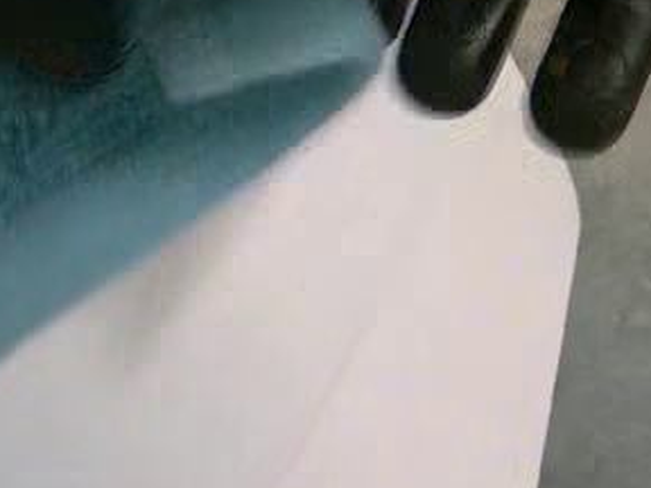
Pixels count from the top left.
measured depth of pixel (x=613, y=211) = 609 mm
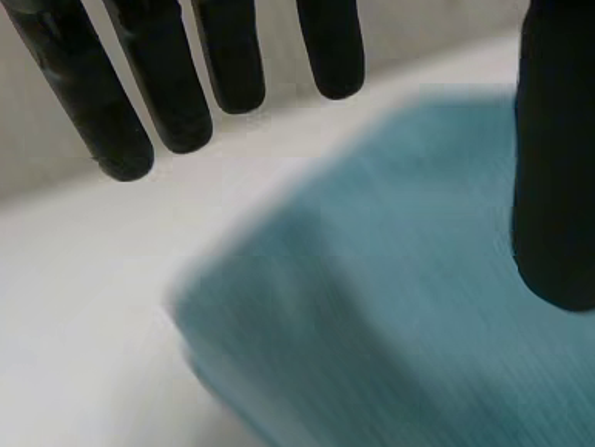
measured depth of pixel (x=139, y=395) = 309 mm
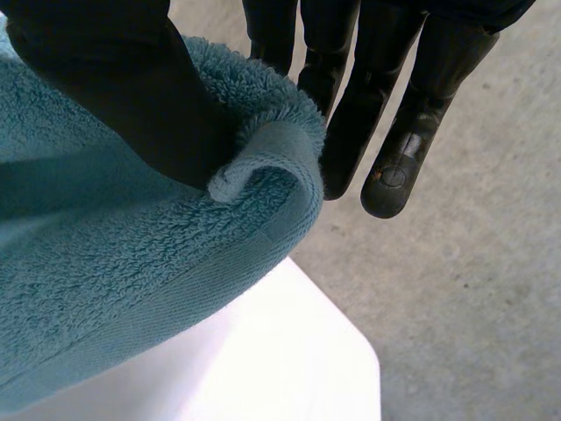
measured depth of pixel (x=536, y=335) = 596 mm
